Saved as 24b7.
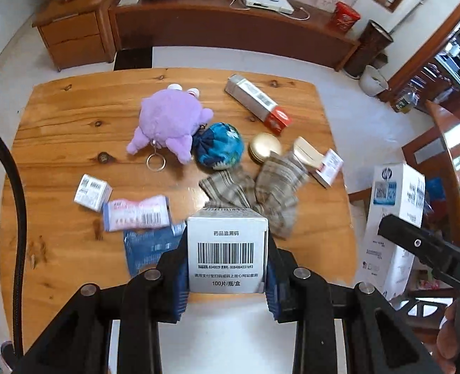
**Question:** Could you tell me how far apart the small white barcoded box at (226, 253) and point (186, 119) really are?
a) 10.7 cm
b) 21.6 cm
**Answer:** b

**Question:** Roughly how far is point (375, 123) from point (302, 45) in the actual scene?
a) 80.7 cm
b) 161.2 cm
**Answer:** a

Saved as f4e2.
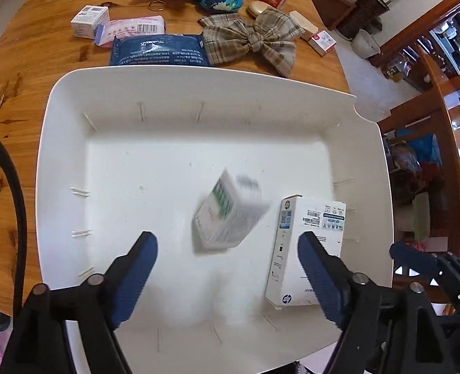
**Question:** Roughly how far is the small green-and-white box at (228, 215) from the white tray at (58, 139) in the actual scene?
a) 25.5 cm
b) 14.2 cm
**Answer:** b

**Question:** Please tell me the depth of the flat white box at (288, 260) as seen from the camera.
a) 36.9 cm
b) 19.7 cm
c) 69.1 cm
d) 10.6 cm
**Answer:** b

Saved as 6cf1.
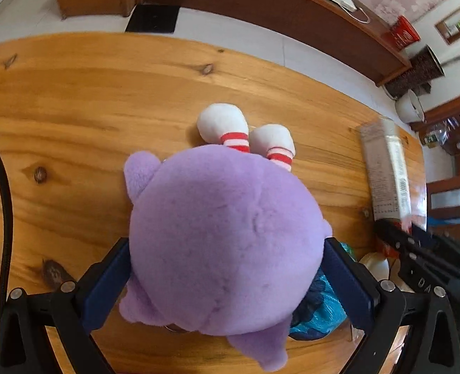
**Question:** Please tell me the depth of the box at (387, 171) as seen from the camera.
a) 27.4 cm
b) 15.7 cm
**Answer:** b

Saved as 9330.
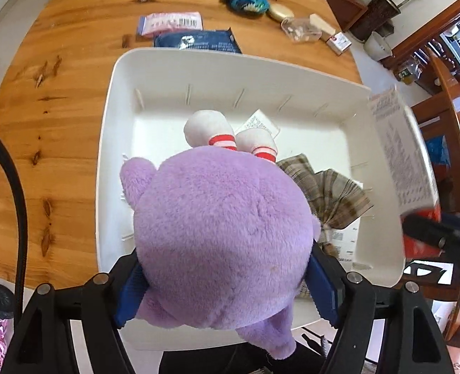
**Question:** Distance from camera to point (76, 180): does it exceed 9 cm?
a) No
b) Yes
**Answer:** b

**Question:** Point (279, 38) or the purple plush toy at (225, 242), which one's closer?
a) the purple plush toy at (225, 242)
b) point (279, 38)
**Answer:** a

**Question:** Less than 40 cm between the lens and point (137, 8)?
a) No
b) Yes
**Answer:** b

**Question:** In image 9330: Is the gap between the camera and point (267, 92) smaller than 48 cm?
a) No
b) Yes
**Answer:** b

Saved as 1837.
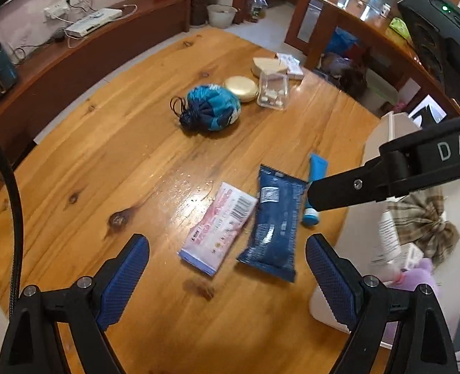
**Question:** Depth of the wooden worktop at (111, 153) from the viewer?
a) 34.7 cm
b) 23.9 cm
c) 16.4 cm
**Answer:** b

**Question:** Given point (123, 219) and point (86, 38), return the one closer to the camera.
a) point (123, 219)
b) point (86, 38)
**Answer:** a

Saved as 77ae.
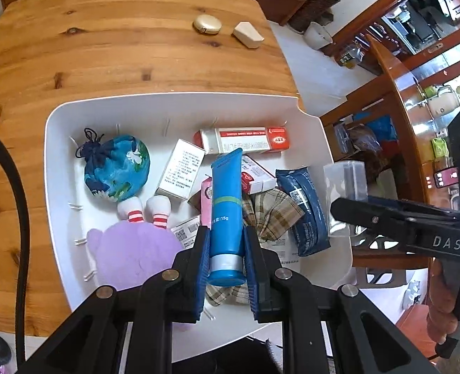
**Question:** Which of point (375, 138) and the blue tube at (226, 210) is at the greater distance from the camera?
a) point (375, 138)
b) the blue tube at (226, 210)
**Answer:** a

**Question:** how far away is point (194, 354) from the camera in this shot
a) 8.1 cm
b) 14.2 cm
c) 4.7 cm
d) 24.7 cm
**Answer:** b

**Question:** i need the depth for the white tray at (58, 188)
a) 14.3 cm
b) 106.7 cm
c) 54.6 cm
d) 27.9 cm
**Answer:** a

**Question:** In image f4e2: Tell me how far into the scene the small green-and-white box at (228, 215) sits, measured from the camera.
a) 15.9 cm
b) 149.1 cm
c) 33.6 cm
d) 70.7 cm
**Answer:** a

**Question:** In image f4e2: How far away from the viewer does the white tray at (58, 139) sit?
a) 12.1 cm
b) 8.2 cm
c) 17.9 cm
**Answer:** a

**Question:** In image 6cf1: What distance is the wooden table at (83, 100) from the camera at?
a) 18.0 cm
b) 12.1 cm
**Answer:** b

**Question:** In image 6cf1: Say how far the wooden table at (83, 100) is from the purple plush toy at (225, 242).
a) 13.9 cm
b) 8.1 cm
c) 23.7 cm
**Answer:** a

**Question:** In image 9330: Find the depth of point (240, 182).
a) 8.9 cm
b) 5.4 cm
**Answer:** a

